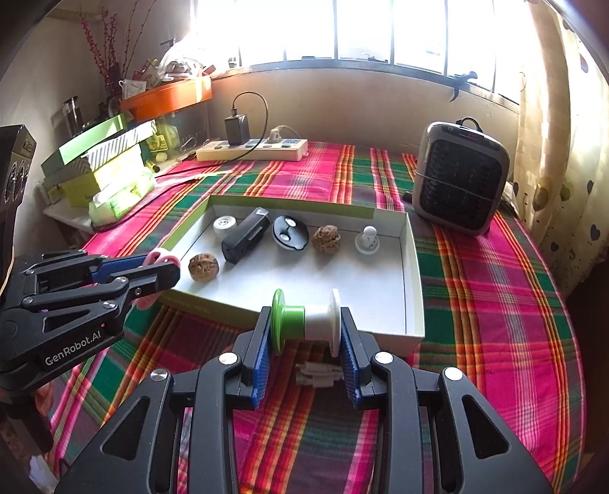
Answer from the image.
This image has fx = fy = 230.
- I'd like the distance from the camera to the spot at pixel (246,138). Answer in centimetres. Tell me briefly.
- Relative to the camera, the spot at pixel (246,138) sits at a depth of 46.5 cm.
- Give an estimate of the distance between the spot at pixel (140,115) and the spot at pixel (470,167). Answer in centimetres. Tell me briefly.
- From the spot at pixel (140,115) to the spot at pixel (470,167) it is 72.8 cm.
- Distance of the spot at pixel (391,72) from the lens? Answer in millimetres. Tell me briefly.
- The camera is separated from the spot at pixel (391,72) by 405 mm.
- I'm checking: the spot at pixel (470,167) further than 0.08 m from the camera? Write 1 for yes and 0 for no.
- 1
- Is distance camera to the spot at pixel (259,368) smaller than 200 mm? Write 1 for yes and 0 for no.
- 1
